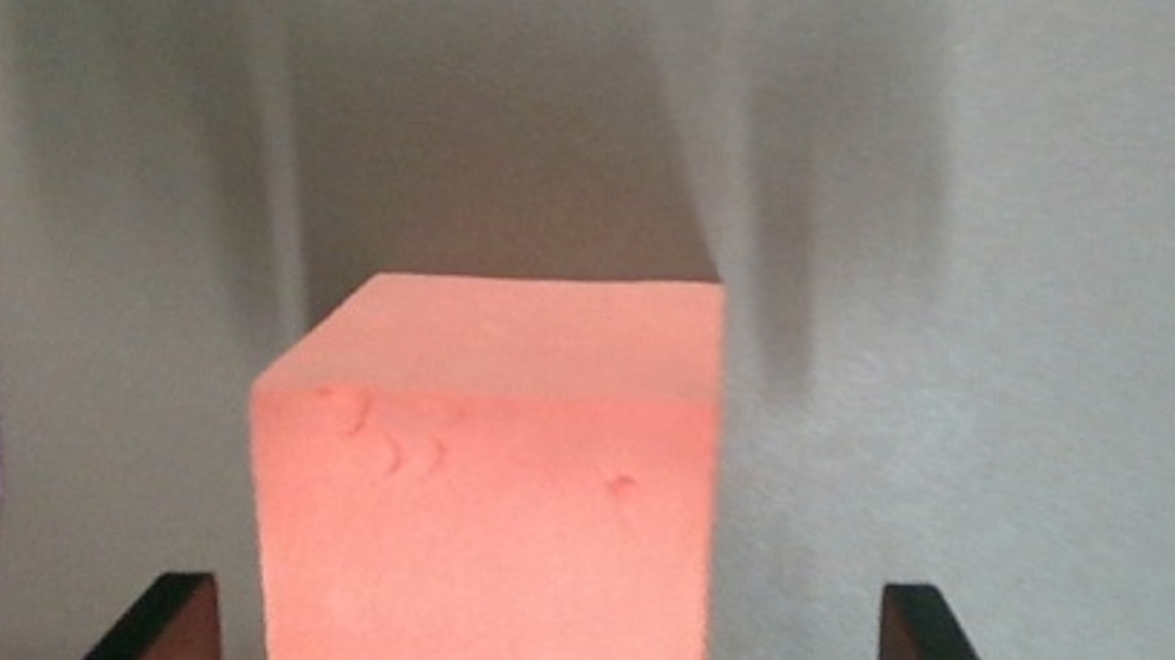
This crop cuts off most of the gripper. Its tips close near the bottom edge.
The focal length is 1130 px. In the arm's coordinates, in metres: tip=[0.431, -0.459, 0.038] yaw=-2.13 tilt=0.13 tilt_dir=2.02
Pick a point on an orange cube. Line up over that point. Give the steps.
Orange cube: pixel (490, 531)
Where the gripper would land: (552, 641)
Offset right in the picture ≈ -0.005 m
Offset up in the picture ≈ 0.025 m
Picture right, in the arm's axes = (cos(yaw), sin(yaw)) = (cos(-2.13), sin(-2.13)) = (-0.531, -0.848)
Picture up, in the arm's axes = (-sin(yaw), cos(yaw)) = (0.848, -0.531)
Move = offset right · picture right + offset up · picture up = -0.005 · (-0.531, -0.848) + 0.025 · (0.848, -0.531) = (0.024, -0.009) m
Goal = tip + move = (0.431, -0.459) + (0.024, -0.009) = (0.455, -0.468) m
Distance to move = √(0.024² + (-0.009)²) = 0.026 m
Lined up before moving (within 0.02 m)? 0.026 ≥ 0.02, so no
